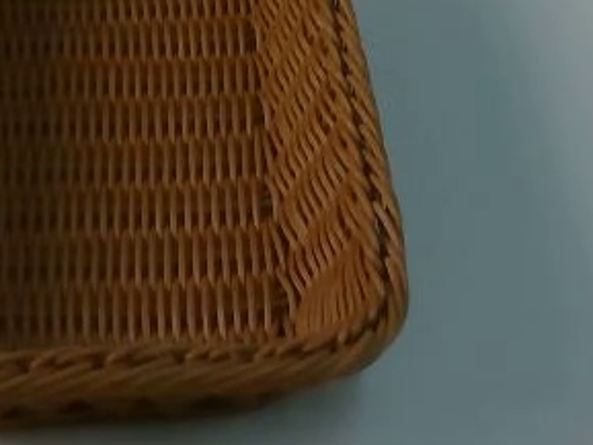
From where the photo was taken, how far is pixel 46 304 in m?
0.457

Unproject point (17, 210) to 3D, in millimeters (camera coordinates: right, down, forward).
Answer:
(-109, -5, 484)

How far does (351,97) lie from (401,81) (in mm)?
110

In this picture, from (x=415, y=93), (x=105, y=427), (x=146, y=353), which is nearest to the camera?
(x=146, y=353)

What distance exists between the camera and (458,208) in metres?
0.506

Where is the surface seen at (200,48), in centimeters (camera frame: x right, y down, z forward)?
(-4.3, -7.7, 54.9)

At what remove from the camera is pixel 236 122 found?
522 millimetres

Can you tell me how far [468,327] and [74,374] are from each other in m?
0.161

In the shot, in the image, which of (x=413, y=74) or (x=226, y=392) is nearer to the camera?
(x=226, y=392)

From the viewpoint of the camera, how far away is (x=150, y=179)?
0.499 meters

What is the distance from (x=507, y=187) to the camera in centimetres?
51.5

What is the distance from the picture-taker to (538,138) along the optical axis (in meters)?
0.534

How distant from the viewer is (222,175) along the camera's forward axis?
503mm

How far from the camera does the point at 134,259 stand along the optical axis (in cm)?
47.3

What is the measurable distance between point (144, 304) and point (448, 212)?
13.0cm

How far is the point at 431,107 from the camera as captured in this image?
0.543 m

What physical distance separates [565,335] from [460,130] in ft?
0.355

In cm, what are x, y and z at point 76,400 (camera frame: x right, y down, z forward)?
(-6.9, 5.7, 39.3)

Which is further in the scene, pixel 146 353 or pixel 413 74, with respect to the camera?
pixel 413 74

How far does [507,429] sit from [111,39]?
0.798ft

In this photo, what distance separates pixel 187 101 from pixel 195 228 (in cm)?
7.0

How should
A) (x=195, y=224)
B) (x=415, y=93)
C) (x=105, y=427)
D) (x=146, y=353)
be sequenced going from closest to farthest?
(x=146, y=353)
(x=105, y=427)
(x=195, y=224)
(x=415, y=93)

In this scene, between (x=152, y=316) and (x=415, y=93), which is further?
(x=415, y=93)
